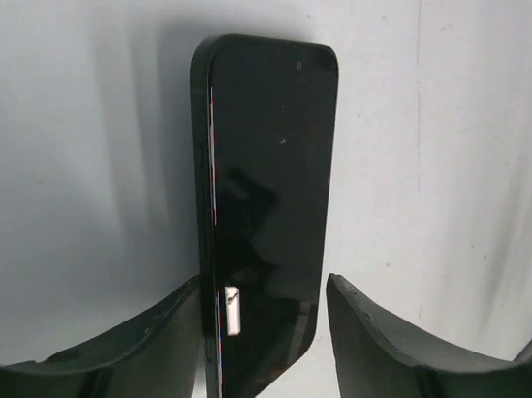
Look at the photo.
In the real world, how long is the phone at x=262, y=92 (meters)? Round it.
0.14 meters.
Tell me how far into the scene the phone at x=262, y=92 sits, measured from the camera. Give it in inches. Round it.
5 inches.
